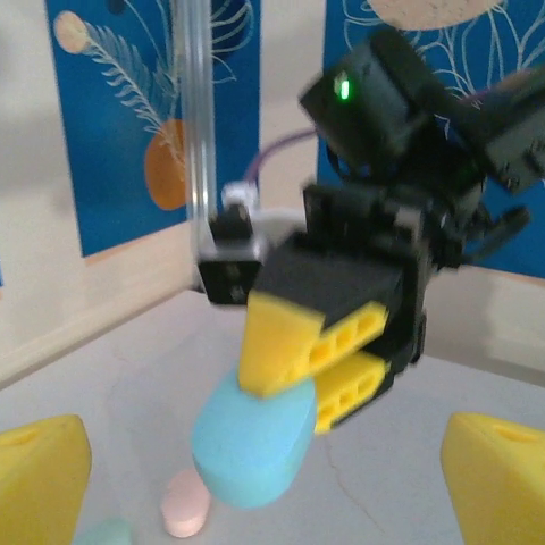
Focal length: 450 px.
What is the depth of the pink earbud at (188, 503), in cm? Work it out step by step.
Physical size ≈ 4.1 cm
Edge pixels: (165, 497), (208, 509)
Size in the image = √((208 - 165)² + (509 - 497)²) = 45 px
Distance = focal length · physical size / size in the image = 450 · 4.1 / 45 = 41.0 cm
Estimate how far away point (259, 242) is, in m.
0.25
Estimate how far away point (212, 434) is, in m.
0.16
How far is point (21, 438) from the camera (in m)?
0.08
